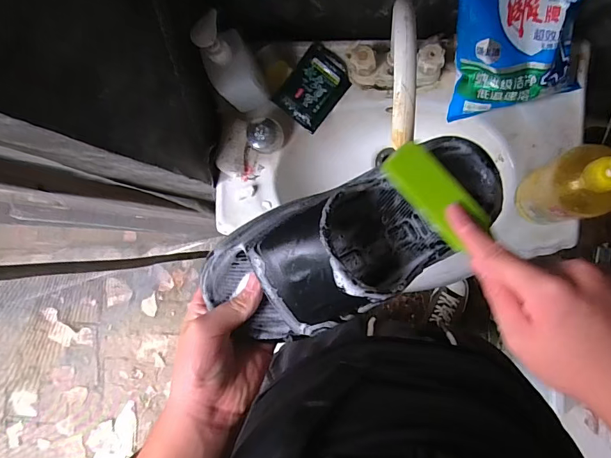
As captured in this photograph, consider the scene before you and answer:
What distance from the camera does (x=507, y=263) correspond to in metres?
0.29

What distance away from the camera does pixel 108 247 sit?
2.368 ft

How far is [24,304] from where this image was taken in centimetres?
161.7

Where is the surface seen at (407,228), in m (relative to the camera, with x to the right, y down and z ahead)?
(0.096, -0.001, 0.375)

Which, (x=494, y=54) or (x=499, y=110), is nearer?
(x=494, y=54)

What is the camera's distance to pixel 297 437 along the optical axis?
11.70 inches

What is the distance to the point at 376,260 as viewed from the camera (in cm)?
37.9

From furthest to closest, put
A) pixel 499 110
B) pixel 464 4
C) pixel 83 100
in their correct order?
pixel 499 110
pixel 464 4
pixel 83 100

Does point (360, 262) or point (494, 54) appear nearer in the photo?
point (360, 262)

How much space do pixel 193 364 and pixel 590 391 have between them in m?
0.29

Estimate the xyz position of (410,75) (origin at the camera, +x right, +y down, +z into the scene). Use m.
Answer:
(0.107, -0.157, 0.408)

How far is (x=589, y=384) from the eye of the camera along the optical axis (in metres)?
0.26

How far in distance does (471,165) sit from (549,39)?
11.25 inches

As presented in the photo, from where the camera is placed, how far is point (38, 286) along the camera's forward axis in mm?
1598

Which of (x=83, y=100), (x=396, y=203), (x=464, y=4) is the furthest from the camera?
(x=464, y=4)

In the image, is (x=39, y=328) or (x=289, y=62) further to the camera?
(x=39, y=328)

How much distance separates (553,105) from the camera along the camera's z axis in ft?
1.96

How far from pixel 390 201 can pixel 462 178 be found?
7.3 centimetres

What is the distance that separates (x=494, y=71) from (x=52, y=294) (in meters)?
1.64

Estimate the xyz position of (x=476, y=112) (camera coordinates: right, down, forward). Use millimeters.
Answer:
(264, -179, 610)

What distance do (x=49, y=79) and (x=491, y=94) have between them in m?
0.53

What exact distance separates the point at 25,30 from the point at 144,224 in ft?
1.58

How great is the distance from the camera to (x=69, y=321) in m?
1.61
